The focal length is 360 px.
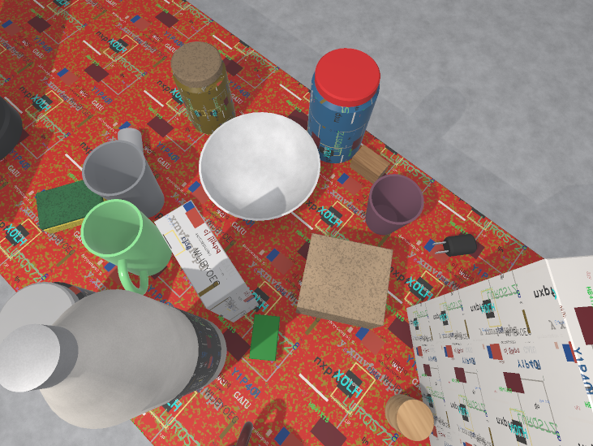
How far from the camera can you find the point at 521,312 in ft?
0.825

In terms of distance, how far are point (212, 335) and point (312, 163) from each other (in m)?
0.268

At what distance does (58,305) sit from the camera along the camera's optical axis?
34.4 centimetres

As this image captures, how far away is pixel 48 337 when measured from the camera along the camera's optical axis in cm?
17.2

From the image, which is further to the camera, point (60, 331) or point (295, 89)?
point (295, 89)

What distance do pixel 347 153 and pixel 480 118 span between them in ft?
4.300

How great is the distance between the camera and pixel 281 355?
46.4 centimetres

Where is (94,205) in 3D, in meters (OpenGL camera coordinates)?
(-0.279, 0.025, -0.500)

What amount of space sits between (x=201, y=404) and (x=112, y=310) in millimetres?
274

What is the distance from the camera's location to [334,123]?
45.7 centimetres

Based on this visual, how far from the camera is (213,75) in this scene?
1.507ft

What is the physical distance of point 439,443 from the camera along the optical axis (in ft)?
1.339

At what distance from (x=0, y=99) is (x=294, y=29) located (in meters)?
1.442

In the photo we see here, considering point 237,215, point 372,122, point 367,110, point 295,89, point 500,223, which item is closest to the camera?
point 367,110

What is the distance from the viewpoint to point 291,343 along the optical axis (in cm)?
47.0

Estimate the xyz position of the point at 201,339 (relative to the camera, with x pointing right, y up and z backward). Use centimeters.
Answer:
(-8.8, -10.8, -33.6)

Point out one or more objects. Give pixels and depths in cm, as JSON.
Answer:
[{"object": "charger", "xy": [458, 245], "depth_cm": 49.3}, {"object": "cup", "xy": [122, 172], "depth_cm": 49.0}, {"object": "mug", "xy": [118, 234], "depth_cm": 47.5}]

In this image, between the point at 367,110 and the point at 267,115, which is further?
the point at 267,115
